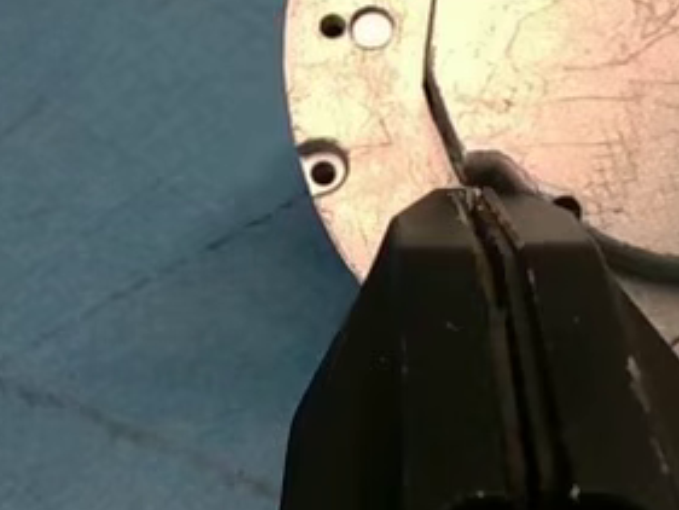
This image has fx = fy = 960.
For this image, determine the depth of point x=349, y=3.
118 mm.
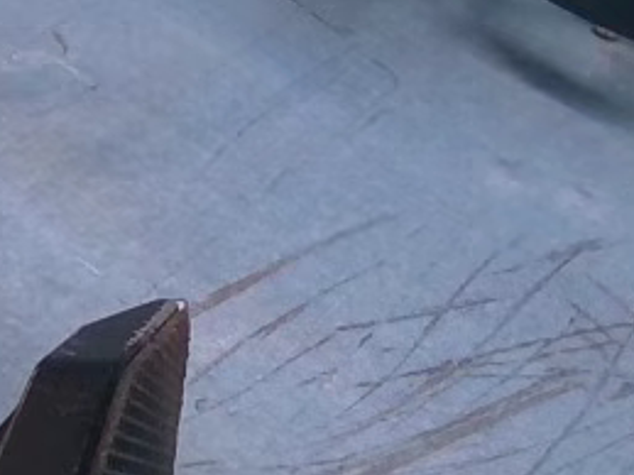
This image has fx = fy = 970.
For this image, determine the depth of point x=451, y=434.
171 mm.
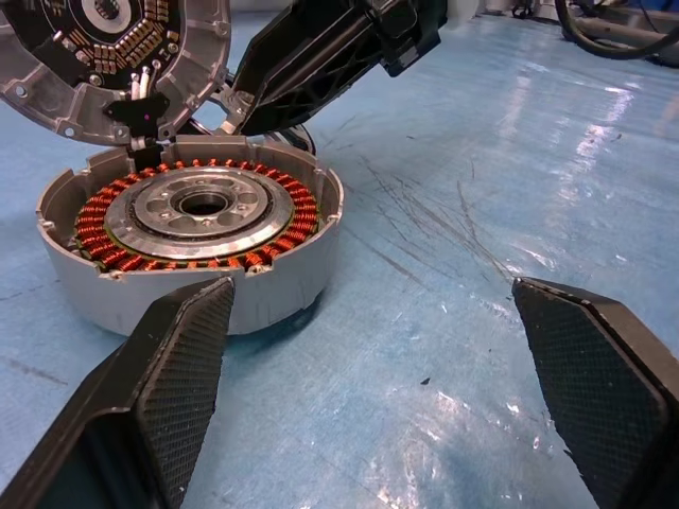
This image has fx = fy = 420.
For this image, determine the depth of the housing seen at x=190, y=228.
130 mm.
